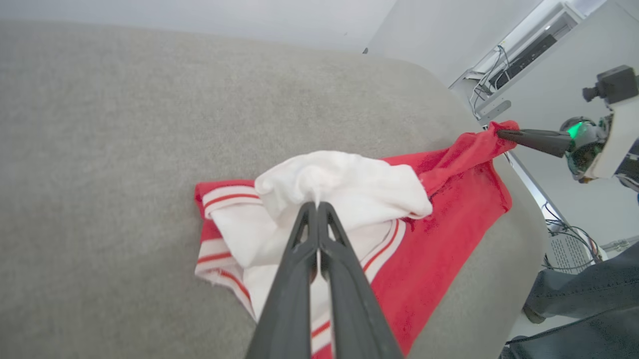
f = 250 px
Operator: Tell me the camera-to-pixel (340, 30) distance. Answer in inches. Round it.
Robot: approx. 22 in
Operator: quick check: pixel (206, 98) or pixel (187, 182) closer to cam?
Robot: pixel (187, 182)
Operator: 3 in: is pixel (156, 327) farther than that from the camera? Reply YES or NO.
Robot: YES
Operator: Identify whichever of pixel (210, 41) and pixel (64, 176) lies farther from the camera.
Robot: pixel (210, 41)
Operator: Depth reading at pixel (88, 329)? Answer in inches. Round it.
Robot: approx. 5 in
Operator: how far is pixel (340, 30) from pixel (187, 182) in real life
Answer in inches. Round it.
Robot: approx. 20 in
